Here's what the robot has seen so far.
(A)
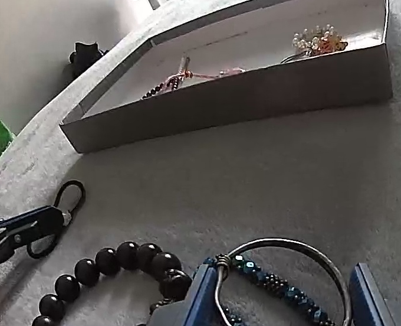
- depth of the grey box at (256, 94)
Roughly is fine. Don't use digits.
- Twenty-two centimetres
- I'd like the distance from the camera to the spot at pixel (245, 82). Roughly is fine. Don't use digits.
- Twenty-two centimetres
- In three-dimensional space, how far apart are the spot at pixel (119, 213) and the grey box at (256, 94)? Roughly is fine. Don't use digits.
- Eleven centimetres
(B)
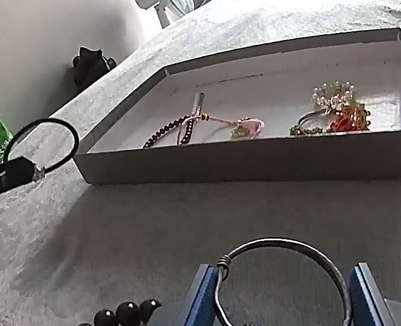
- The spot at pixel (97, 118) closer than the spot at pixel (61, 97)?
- Yes
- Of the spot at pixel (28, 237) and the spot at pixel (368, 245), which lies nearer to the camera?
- The spot at pixel (368, 245)
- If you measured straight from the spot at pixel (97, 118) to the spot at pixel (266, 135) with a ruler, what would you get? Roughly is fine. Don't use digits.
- Thirty-one centimetres
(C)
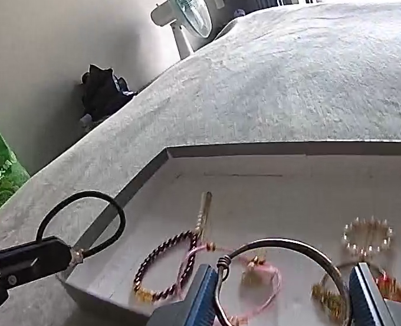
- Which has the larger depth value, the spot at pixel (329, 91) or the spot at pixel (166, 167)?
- The spot at pixel (329, 91)
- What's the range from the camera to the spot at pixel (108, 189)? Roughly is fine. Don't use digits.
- Forty-five centimetres
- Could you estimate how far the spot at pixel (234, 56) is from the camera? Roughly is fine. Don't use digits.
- Seventy-five centimetres
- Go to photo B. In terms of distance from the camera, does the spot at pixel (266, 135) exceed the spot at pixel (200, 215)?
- Yes
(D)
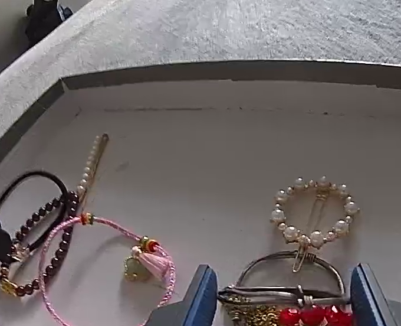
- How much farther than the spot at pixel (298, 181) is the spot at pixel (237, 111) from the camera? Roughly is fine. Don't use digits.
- Six centimetres
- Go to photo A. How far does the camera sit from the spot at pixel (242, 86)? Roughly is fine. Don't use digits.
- Twenty-two centimetres
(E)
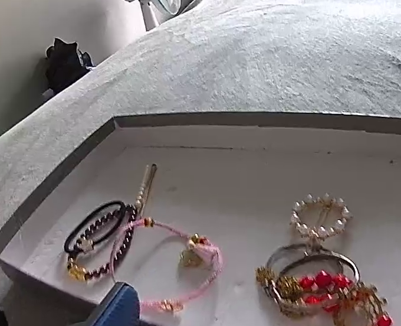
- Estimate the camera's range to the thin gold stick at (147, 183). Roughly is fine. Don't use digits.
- Thirty-one centimetres
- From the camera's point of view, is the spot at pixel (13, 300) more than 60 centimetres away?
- No
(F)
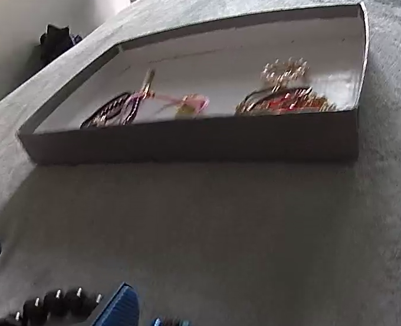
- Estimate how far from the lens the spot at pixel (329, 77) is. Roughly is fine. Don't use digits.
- Twenty-seven centimetres
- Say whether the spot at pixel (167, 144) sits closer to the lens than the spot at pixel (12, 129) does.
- Yes
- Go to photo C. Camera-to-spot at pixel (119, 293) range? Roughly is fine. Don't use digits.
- Twenty-eight centimetres
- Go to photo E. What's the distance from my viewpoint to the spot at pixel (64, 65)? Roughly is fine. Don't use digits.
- One hundred forty-two centimetres
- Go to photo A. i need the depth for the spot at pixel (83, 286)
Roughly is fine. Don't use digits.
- Nineteen centimetres
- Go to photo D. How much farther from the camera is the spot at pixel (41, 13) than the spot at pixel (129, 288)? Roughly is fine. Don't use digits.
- One hundred eleven centimetres
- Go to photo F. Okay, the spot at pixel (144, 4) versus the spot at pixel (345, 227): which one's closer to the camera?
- The spot at pixel (345, 227)
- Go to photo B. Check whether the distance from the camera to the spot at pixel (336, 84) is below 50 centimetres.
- Yes
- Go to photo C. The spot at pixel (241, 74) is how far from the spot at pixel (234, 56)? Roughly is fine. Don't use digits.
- Fourteen centimetres
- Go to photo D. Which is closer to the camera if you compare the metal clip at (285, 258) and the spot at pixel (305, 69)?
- The metal clip at (285, 258)
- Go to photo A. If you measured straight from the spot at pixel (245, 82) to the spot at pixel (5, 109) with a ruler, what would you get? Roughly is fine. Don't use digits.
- One hundred fifty-two centimetres
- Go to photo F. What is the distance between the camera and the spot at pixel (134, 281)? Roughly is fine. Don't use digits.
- Eighteen centimetres
